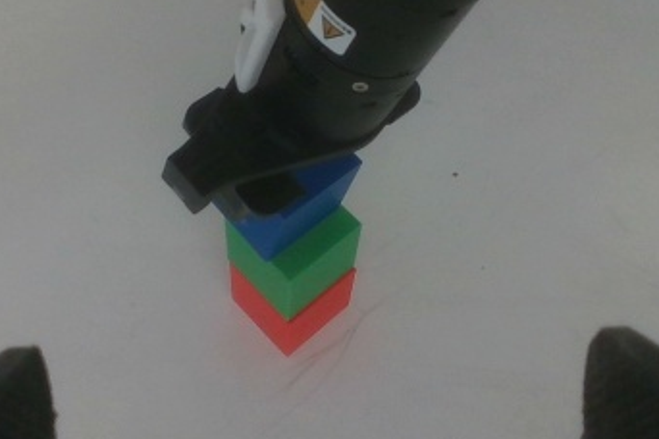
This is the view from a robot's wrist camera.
- would 100 mm of forward travel leave the gripper short of the solid blue cube at (324,180)
Reply YES or NO.
= YES
- Along the approach direction, how far is the green cube at (307,268) past the fingertips (mm)? No need to be exact.
= 285
